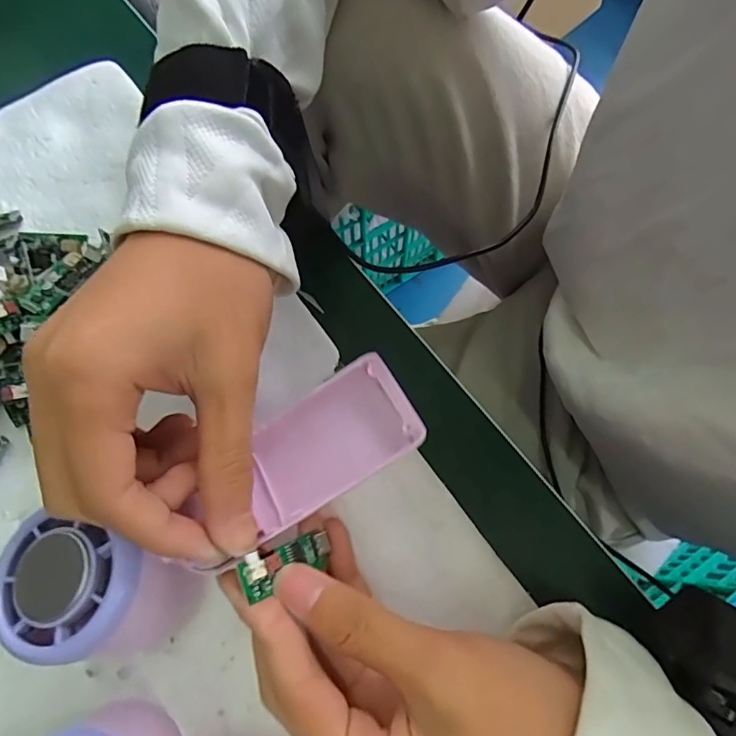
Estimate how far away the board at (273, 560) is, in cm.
19.6
